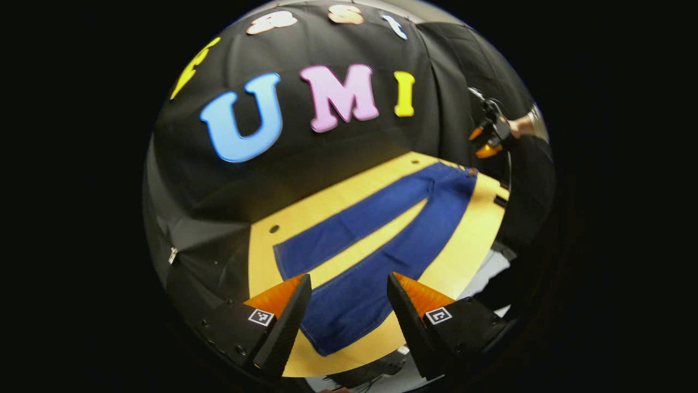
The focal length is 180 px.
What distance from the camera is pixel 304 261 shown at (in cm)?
47.9

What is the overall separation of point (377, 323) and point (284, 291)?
29.3 cm

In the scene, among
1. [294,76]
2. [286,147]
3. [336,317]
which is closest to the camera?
[336,317]

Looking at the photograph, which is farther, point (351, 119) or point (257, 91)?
point (351, 119)

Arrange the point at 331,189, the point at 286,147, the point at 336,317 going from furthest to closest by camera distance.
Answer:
the point at 331,189 > the point at 286,147 > the point at 336,317

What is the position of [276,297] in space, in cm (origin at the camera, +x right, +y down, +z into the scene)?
(-5.1, 7.8, 9.6)

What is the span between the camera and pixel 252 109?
431mm

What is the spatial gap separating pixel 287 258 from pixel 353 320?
0.307 m

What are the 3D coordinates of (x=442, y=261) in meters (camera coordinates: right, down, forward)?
(0.248, 0.186, 0.385)

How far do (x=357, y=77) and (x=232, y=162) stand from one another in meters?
0.611

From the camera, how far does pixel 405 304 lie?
0.290 ft

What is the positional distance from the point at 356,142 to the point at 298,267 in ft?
2.014

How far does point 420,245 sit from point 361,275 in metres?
0.190

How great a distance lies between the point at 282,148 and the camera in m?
0.585

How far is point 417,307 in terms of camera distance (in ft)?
0.269

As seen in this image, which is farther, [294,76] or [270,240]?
[270,240]

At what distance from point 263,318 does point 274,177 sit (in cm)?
65.5

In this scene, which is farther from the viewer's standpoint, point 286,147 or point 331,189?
point 331,189

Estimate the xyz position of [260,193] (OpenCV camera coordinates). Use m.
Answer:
(-0.362, -0.026, 0.650)

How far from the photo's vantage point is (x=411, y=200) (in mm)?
625

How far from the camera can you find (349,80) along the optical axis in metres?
0.538

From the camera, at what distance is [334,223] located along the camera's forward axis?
24.43 inches

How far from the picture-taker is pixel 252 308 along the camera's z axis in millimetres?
69
